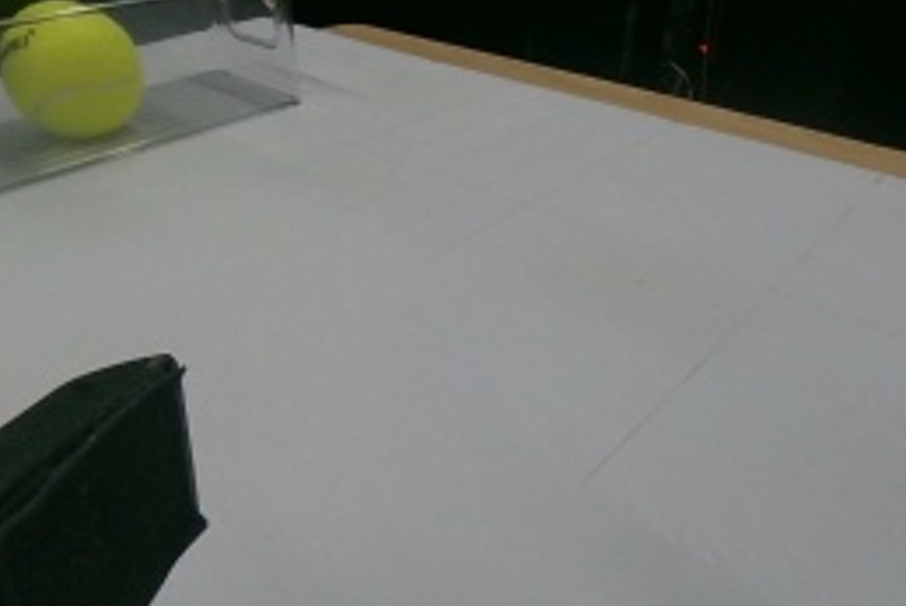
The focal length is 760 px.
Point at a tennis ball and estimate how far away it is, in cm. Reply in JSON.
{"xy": [64, 54], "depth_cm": 35.2}
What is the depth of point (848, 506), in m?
0.207
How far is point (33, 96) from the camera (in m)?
0.349
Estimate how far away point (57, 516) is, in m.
0.064
